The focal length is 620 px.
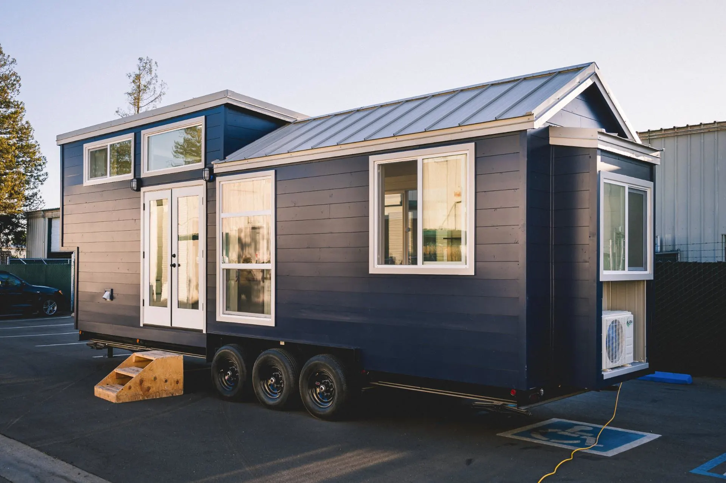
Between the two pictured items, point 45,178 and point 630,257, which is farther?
point 45,178

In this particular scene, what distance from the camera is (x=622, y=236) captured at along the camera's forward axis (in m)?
6.49

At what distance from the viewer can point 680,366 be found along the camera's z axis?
34.0 feet

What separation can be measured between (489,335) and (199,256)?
15.4ft

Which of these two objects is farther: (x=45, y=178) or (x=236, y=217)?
(x=45, y=178)

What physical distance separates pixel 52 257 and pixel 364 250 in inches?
1186

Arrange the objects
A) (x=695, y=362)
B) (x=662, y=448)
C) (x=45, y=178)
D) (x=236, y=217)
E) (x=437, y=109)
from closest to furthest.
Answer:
(x=662, y=448) → (x=437, y=109) → (x=236, y=217) → (x=695, y=362) → (x=45, y=178)

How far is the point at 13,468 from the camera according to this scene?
545 cm

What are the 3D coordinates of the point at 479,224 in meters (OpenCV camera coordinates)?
(1.11, -0.16, 5.95)

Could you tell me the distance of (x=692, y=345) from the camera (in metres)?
10.2

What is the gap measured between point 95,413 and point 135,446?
172 centimetres

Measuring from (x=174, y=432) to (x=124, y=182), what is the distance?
4.84 m

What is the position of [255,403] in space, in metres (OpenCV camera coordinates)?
(-1.41, 2.12, 8.16)

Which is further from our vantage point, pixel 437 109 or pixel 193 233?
pixel 193 233

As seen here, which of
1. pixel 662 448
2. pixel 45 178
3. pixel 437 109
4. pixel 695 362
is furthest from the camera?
pixel 45 178

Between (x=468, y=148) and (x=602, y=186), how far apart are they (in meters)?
1.32

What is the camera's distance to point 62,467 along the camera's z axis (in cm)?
546

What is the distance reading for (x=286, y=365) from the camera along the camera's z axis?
24.5 ft

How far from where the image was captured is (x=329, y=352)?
724 cm

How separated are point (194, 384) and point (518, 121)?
6.41m

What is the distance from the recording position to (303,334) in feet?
24.5

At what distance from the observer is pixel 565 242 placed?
5926mm

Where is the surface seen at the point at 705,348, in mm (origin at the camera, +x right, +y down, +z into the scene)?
(5575, 1747, 10125)
